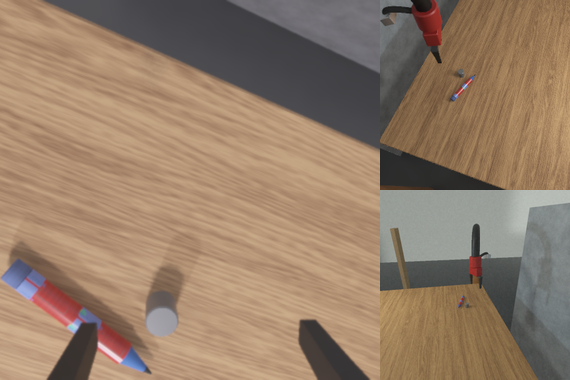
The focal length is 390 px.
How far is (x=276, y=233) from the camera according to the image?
0.30m

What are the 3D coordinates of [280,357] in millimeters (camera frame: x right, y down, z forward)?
(72, 134, 316)

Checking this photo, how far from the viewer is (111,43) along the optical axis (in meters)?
0.26

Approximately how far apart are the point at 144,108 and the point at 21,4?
10.1cm

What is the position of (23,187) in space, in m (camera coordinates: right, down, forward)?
(-0.116, -0.002, 0.269)

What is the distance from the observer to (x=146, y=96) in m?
0.27

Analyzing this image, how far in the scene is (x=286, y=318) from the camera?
0.31 metres

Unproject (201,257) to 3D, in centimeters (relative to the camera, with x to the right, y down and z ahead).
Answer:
(0.9, 5.1, 29.3)

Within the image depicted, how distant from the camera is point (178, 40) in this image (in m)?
1.13

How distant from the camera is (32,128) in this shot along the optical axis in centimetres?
26.2

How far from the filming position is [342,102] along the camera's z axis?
1.22 meters

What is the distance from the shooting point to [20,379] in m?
0.30

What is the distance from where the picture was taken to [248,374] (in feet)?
1.04
